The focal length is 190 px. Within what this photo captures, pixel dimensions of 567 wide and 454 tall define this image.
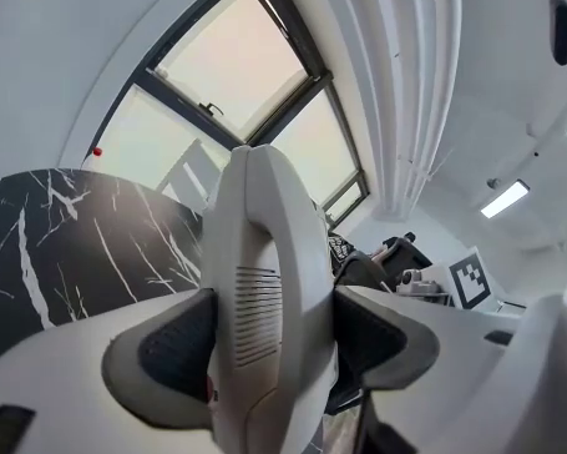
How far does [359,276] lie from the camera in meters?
0.754

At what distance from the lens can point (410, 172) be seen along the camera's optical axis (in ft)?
6.252

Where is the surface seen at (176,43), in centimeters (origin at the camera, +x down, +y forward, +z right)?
(-87.5, 56.9, -52.3)

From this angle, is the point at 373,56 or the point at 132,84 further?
the point at 373,56

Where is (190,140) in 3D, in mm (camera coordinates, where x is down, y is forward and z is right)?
(-539, 1032, -597)

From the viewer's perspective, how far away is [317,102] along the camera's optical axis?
1.329 m

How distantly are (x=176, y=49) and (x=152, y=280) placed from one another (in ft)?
3.581

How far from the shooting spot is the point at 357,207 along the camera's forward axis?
11.036ft

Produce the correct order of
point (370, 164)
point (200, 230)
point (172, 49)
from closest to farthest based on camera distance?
1. point (200, 230)
2. point (172, 49)
3. point (370, 164)

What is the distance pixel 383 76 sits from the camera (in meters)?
1.044

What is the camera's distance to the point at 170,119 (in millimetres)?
864

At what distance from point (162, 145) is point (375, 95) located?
1585 mm

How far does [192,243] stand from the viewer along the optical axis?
484mm

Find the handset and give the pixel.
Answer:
[259, 289]

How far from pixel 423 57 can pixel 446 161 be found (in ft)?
10.462

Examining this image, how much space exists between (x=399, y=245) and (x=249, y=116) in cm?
120.3

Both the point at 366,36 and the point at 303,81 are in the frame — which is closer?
the point at 366,36

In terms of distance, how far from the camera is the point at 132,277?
0.283m
